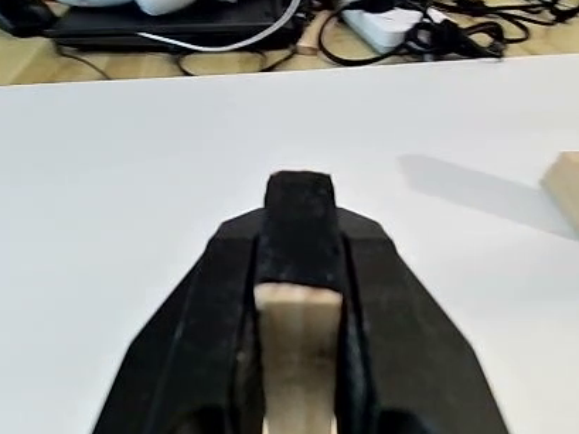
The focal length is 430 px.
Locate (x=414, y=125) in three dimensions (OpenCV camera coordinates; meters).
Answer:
(0.100, -0.074, 0.340)

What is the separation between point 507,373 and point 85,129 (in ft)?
1.054

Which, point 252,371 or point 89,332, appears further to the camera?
point 89,332

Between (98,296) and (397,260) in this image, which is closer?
(397,260)

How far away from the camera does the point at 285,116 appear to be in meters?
0.350

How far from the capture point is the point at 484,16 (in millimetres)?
558

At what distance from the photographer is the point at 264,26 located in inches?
18.17

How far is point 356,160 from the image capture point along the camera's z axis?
30.5 centimetres

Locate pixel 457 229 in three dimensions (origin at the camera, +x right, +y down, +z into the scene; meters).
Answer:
(0.100, 0.007, 0.252)

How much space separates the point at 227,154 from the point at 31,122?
0.161m

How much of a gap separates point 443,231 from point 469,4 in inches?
17.97

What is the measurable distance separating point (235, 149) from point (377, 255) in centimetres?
25.4

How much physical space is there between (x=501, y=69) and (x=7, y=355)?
1.481 ft

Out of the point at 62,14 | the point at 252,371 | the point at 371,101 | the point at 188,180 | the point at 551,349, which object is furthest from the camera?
the point at 62,14

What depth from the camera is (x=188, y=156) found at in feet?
1.016

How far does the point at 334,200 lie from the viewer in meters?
0.086

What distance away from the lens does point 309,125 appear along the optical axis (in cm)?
34.0

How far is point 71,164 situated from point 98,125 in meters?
0.053

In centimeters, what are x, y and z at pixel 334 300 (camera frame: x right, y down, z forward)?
(0.7, 1.3, 6.5)

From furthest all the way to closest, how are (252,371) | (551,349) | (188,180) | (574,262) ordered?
(188,180) → (574,262) → (551,349) → (252,371)

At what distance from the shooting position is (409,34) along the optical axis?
438 millimetres

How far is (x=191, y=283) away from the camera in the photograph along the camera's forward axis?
0.236ft
